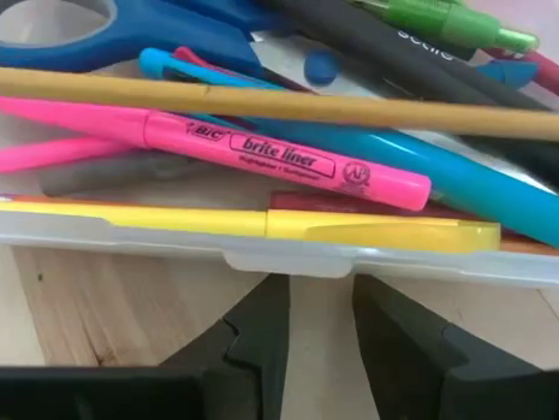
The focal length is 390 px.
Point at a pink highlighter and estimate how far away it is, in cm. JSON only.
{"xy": [148, 128], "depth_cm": 9.6}
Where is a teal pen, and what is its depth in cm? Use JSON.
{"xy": [474, 188], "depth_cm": 9.5}
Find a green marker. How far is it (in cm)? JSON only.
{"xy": [445, 19], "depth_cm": 10.6}
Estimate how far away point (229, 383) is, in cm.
4.1
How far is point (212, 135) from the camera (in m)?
0.096
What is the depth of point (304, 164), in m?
0.094
